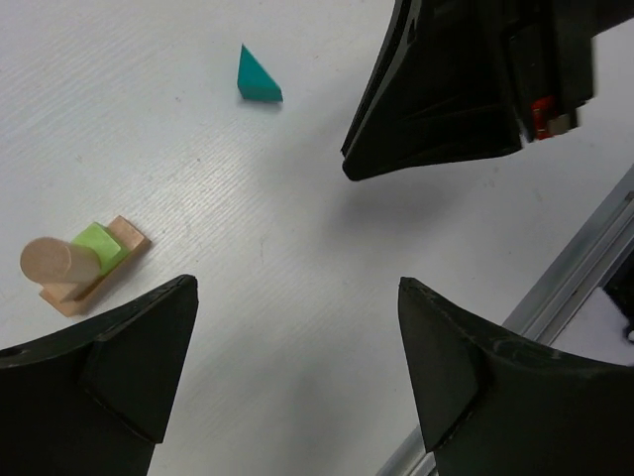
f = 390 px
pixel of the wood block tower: 84,262
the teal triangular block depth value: 312 mm.
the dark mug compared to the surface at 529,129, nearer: Not visible.
